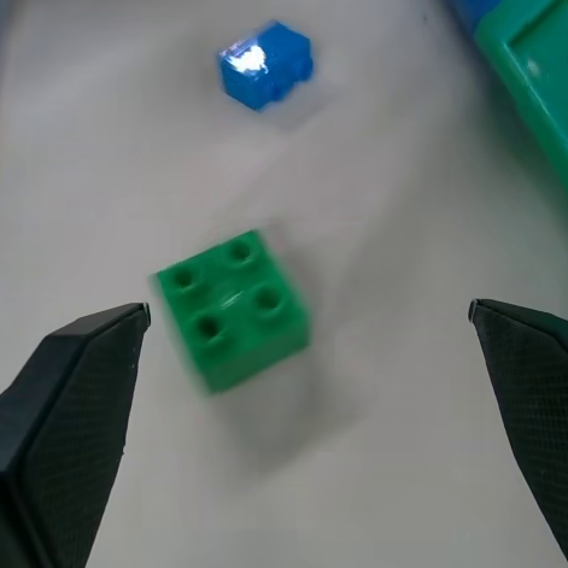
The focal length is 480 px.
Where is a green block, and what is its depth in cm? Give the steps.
Pixel: (239, 314)
Opposite edges: (206, 251), (265, 367)
Span in pixels = √((265 - 206)² + (367 - 251)²) = 130 px
True span ≈ 3.9 cm
Distance = focal length · true span / span in pixels = 480 · 3.9 / 130 = 14.4 cm
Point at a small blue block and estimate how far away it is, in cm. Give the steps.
Pixel: (261, 68)
Opposite edges: (225, 90), (309, 42)
Span in pixels = √((309 - 225)² + (90 - 42)²) = 97 px
True span ≈ 4.0 cm
Distance = focal length · true span / span in pixels = 480 · 4.0 / 97 = 19.8 cm
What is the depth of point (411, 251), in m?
0.165
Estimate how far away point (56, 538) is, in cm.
6.2
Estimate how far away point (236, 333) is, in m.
0.130
